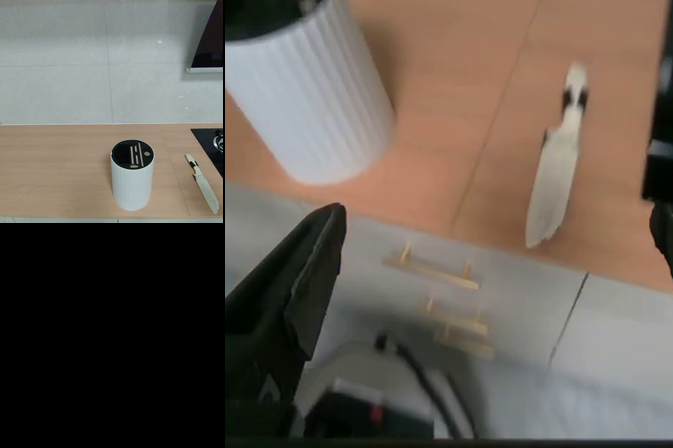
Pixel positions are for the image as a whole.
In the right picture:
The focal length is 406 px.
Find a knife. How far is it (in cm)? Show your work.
Location: (557, 158)
Edge pixels: (541, 153), (578, 161)
Span in pixels = sqrt((578 - 541)^2 + (161 - 153)^2) = 38 px
Real span ≈ 4.1 cm
Depth = focal length * real span / span in pixels = 406 * 4.1 / 38 = 43.8 cm
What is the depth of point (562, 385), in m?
1.085
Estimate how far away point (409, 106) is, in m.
0.528
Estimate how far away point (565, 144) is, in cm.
45.7
